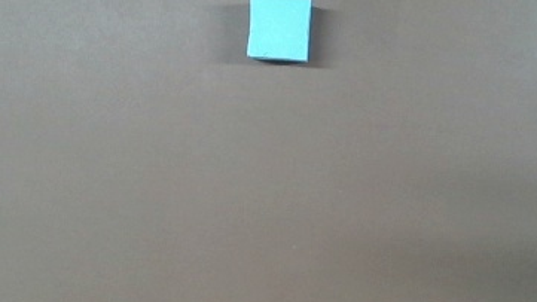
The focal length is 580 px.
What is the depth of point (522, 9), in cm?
58.6
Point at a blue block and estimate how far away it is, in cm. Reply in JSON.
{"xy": [280, 20], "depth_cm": 55.0}
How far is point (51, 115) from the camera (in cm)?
63.4
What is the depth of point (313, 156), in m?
0.619
